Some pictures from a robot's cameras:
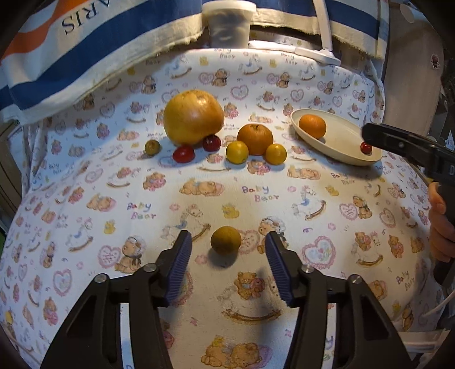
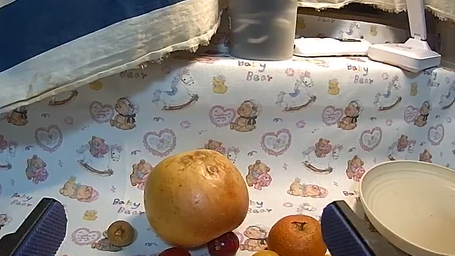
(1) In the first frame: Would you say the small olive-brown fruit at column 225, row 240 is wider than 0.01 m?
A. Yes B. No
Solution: A
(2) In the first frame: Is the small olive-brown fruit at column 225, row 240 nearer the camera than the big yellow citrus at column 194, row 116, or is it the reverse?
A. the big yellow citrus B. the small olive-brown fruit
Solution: B
